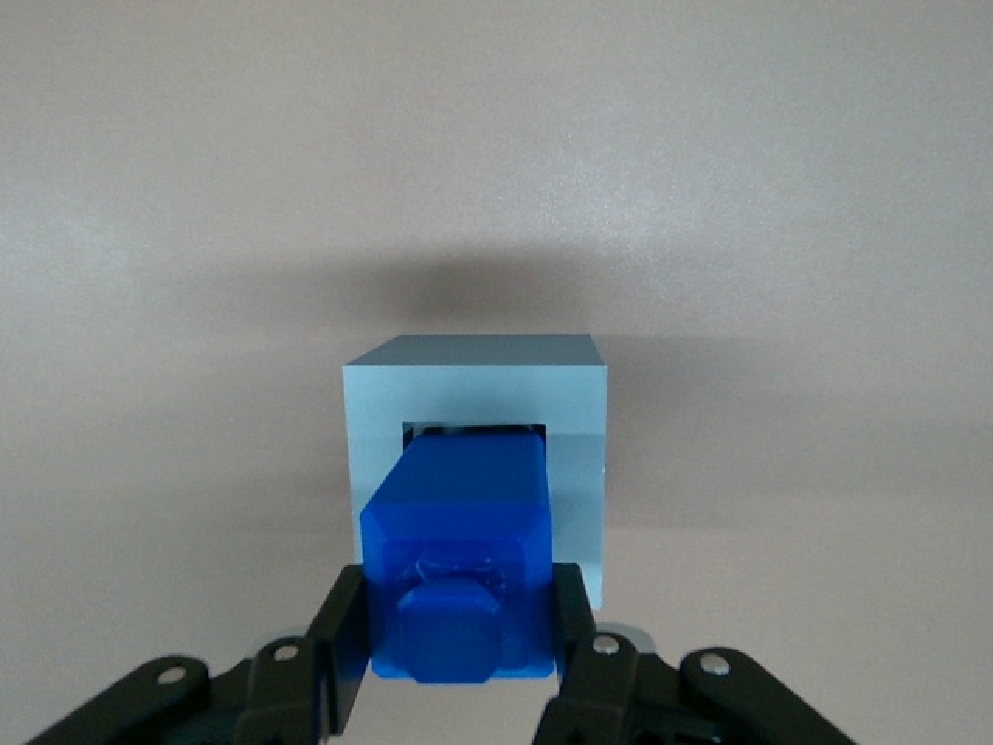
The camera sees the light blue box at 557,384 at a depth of 0.204 metres.
